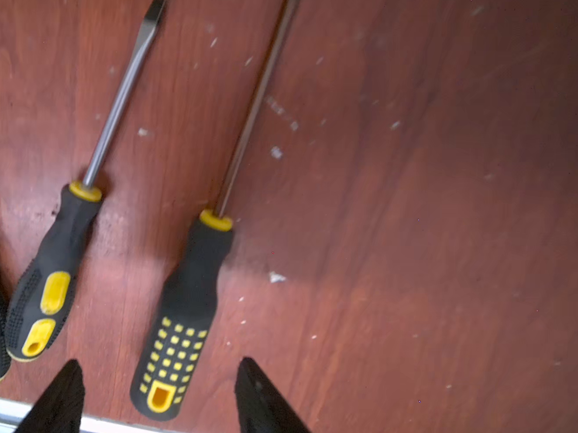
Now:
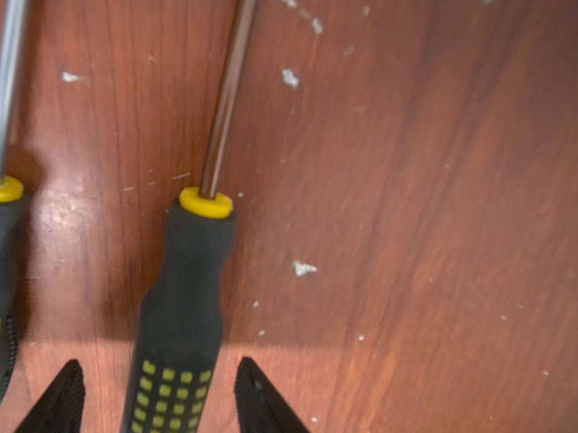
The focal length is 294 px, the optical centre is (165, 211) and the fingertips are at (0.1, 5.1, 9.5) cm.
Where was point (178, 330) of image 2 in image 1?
[190, 298]
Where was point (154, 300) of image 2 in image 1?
[175, 278]
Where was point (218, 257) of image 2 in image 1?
[220, 256]
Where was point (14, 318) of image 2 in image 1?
[74, 282]
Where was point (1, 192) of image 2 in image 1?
[90, 194]
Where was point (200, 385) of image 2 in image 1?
[197, 340]
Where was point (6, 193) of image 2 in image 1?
[93, 195]
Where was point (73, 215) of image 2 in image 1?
[127, 217]
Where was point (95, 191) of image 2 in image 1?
[144, 204]
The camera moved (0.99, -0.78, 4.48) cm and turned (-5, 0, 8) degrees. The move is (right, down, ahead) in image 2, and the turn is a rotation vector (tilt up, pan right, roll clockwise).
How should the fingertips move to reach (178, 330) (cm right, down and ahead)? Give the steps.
In image 1: (190, 298)
Lens distortion: small
With the camera's turn undone = (190, 298) rotated by (5, 0, -8) degrees = (199, 267)
Shift in y = 267 − 330 = -63 px
Pixels from centre = 267 − 211 = 56 px
Depth = (focal length × move down − pixels from centre × move ahead) / shift = (294 × (-0.78) − 56 × 4.48) / (-63) = (-229.32 − 250.88) / (-63) = -480.2 / (-63) = 7.6 cm
Right of the camera ≈ 0.3 cm
Down from the camera ≈ 2.9 cm
From the fingertips = (right, down, depth) − fingertips = (0.3, 2.9, 7.6) − (0.1, 5.1, 9.5) = (0.2, -2.2, -1.9) cm
If I closed now, would that point be between the fingertips? no
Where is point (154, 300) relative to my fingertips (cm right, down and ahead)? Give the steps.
In image 1: (175, 278)
Lens distortion: small
With the camera's turn undone = (175, 278) rotated by (5, 0, -8) degrees = (182, 250)
Shift in y = 250 − 300 = -50 px
Pixels from centre = 250 − 211 = 39 px
Depth = (focal length × move down − pixels from centre × move ahead) / shift = (294 × (-0.78) − 39 × 4.48) / (-50) = (-229.32 − 174.72) / (-50) = -404.04 / (-50) = 8.1 cm
Right of the camera = (x − centre x) × depth / focal length = (154 − 165) × 8.1 / 294 = -0.3 cm
Down from the camera = (y − centre y) × depth / focal length = (300 − 211) × 8.1 / 294 = 2.5 cm
From the fingertips = (right, down, depth) − fingertips = (-0.3, 2.5, 8.1) − (0.1, 5.1, 9.5) = (-0.4, -2.6, -1.4) cm
If I closed now, would that point be between the fingertips? no
